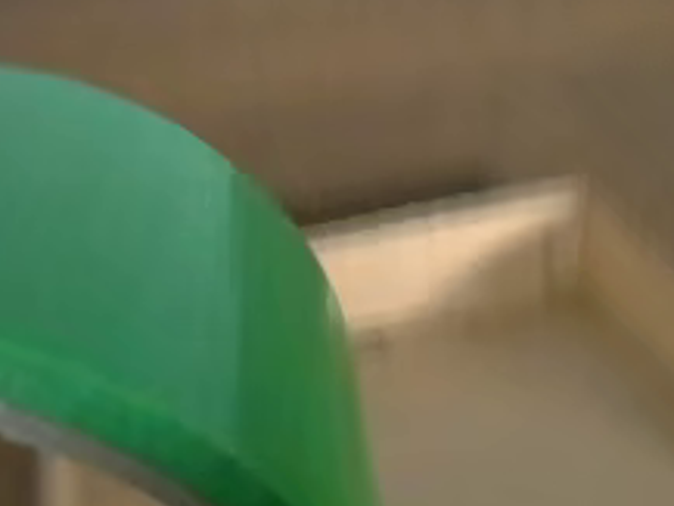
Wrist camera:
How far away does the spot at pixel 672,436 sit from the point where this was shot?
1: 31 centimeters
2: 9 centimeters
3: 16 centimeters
1
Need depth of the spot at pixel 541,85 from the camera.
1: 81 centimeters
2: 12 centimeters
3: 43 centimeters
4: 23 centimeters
3
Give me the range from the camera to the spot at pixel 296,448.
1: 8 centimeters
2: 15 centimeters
1
